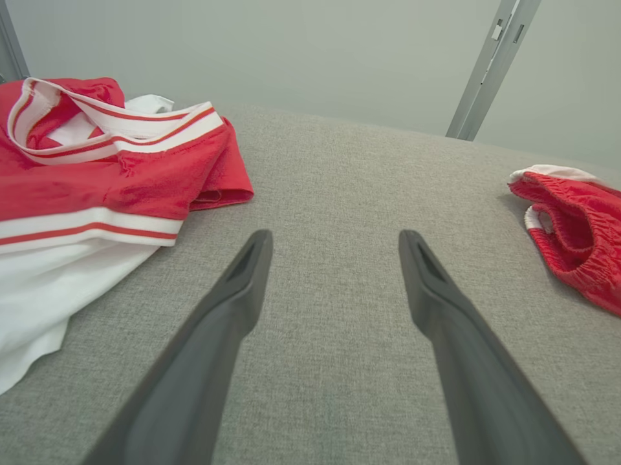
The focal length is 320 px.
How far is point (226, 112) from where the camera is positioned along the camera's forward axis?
0.39m

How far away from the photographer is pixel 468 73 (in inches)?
25.98

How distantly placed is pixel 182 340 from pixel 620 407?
0.792ft

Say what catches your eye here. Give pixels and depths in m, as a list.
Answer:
- shorts (616, 265): 0.199 m

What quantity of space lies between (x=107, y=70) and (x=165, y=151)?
2.163ft

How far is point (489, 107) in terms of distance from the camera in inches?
27.82

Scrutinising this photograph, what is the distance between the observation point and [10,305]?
15.8cm

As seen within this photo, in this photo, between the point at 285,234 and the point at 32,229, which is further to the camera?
the point at 285,234

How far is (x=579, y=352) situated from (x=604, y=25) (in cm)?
77.0

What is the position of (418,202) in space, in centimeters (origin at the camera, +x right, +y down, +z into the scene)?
(9.7, -2.7, 27.7)

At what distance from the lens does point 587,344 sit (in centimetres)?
19.3

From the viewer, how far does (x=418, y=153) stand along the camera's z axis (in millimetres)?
359

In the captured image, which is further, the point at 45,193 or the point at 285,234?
the point at 285,234

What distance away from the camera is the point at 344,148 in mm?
339

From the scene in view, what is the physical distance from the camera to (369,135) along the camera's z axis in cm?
38.5

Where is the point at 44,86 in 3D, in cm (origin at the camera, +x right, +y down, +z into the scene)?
(-21.0, -11.5, 24.6)

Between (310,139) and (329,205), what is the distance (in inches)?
4.85

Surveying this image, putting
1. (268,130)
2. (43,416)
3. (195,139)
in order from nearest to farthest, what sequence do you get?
(43,416)
(195,139)
(268,130)
